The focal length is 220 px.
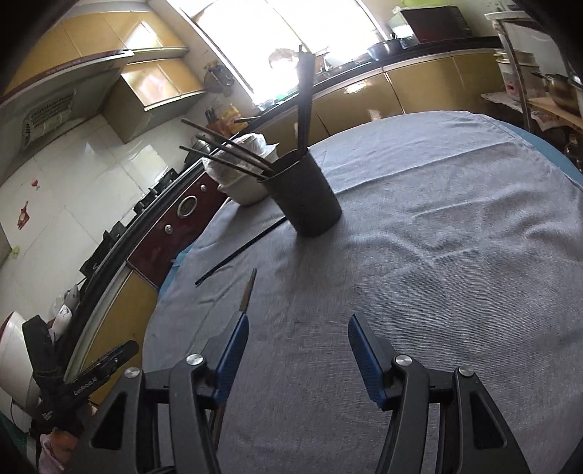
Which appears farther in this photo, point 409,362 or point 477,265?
point 477,265

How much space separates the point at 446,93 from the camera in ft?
2.356

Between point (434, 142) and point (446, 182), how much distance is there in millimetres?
142

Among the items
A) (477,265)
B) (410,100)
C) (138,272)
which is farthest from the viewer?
(410,100)

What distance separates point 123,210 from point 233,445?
1.275 metres

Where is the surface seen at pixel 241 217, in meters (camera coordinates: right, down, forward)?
(-0.133, -0.098, 0.535)

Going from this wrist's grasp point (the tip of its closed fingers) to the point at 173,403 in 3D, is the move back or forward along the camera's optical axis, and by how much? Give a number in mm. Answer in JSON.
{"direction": "back", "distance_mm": 77}

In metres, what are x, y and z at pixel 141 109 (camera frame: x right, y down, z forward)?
(-0.860, -0.825, 0.826)

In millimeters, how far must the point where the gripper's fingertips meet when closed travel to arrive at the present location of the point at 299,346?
84

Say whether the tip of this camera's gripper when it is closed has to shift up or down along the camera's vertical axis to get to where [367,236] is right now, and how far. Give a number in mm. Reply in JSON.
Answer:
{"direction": "up", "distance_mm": 61}

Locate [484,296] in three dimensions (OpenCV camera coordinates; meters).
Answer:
(0.148, 0.031, 0.127)

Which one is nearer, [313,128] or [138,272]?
[138,272]

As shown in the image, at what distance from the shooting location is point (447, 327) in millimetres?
134

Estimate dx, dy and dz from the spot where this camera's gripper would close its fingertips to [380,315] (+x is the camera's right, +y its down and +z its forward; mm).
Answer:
(71, 13, 47)

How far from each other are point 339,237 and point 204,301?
0.797 feet

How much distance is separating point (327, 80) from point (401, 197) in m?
1.011

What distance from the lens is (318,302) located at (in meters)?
0.225

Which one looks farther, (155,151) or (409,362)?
(155,151)

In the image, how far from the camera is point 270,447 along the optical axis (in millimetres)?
136

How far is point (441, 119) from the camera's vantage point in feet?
1.147

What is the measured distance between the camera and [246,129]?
108.5 centimetres

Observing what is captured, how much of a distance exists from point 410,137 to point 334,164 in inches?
6.99

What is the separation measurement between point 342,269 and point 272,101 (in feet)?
5.637

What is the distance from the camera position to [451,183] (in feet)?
0.735

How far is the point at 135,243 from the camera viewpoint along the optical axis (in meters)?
0.502

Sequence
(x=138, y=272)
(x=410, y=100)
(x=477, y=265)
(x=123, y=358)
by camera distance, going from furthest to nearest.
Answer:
(x=410, y=100)
(x=138, y=272)
(x=123, y=358)
(x=477, y=265)

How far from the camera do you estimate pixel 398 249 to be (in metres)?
0.212
